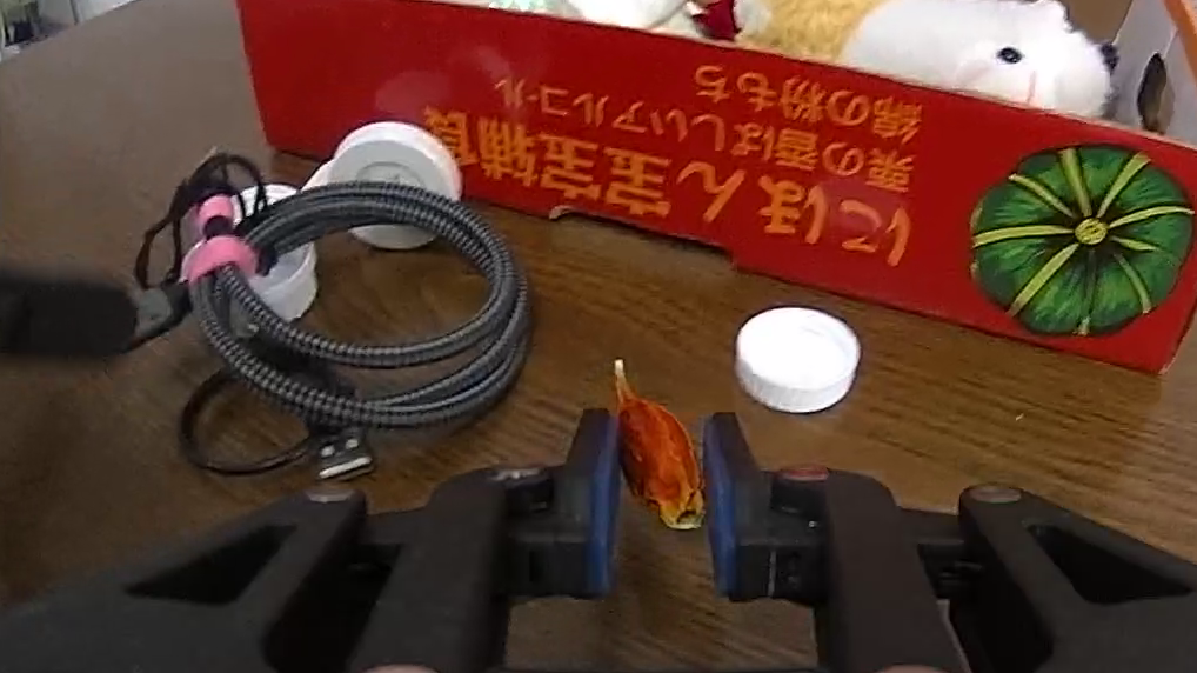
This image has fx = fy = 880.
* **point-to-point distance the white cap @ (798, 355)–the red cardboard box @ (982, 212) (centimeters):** 6.0
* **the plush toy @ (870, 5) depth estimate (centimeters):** 25.3
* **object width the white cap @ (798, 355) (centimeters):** 3.1
